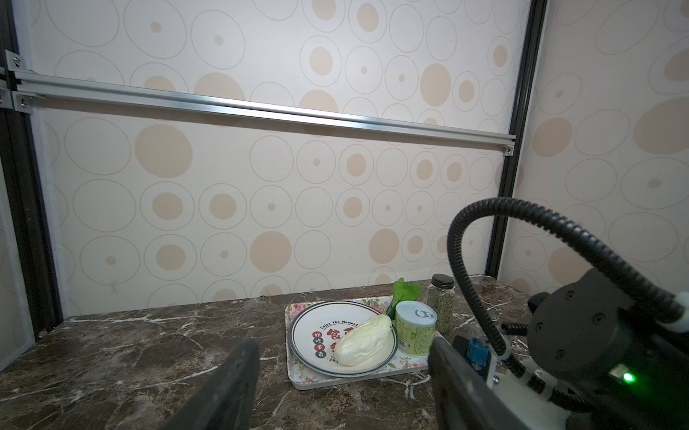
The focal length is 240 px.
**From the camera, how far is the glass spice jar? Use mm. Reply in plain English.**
The glass spice jar appears at a camera distance of 492 mm.

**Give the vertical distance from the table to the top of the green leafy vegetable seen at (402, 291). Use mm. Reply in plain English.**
The top of the green leafy vegetable seen at (402, 291) is 95 mm above the table.

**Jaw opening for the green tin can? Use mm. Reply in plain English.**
The true width of the green tin can is 68 mm.

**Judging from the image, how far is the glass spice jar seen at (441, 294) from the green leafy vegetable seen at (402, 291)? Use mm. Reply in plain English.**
The glass spice jar seen at (441, 294) and the green leafy vegetable seen at (402, 291) sit about 81 mm from each other.

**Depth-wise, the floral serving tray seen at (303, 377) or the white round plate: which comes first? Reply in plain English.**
Of the two, the floral serving tray seen at (303, 377) and the white round plate, the one nearest the camera is the floral serving tray.

